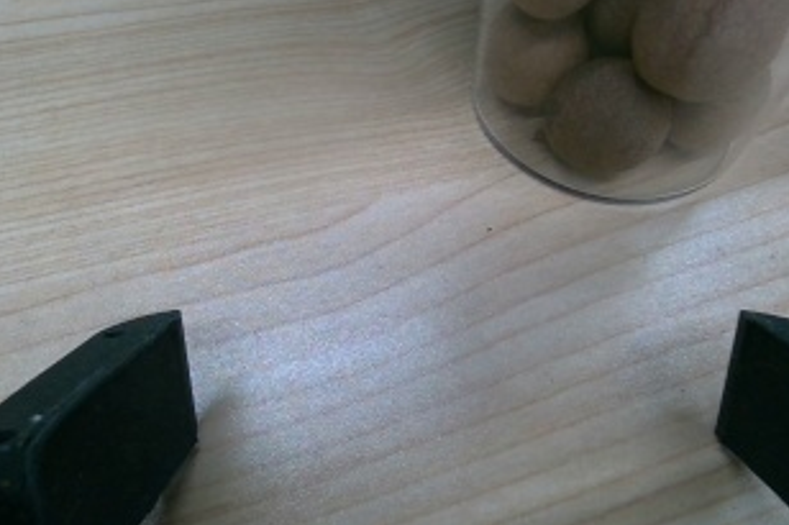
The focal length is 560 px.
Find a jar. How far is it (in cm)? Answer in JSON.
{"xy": [631, 83], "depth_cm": 9.4}
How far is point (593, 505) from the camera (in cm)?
9.3
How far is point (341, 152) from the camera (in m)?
0.127
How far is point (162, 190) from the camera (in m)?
0.122
